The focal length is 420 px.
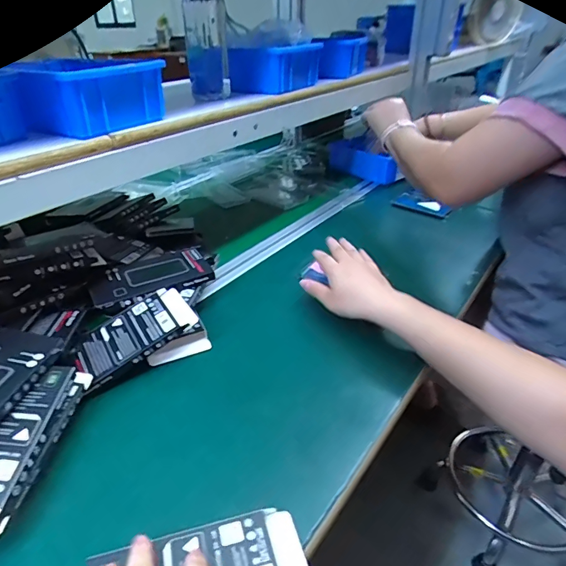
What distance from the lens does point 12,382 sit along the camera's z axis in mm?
359

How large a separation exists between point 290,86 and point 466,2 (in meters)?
1.245

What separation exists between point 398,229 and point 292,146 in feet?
1.768

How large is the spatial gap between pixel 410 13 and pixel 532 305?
0.761 m

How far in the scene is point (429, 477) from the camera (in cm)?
107.4

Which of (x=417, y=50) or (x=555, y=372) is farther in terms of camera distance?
(x=417, y=50)

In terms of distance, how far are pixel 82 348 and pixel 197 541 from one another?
253mm

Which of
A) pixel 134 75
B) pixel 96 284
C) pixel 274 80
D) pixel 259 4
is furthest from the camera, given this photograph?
pixel 259 4

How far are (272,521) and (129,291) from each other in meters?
0.313

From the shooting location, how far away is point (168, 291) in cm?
50.8

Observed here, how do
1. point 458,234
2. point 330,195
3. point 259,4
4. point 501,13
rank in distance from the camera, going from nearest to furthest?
point 458,234 → point 330,195 → point 259,4 → point 501,13

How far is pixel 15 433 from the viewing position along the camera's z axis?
13.21 inches

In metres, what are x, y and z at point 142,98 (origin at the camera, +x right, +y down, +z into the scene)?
(-0.161, -0.210, 0.463)

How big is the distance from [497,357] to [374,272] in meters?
0.175

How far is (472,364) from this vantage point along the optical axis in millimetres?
430

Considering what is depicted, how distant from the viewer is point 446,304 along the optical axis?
0.743m

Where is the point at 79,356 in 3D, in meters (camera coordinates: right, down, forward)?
(-0.228, 0.082, 0.451)

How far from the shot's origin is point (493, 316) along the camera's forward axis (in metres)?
0.706

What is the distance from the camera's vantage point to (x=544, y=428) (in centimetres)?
38.6

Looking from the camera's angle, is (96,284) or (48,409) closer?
(48,409)

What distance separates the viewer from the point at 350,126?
1.461m

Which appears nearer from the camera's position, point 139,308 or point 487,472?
point 139,308

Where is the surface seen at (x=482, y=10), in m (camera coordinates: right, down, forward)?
(0.728, -1.004, 1.579)
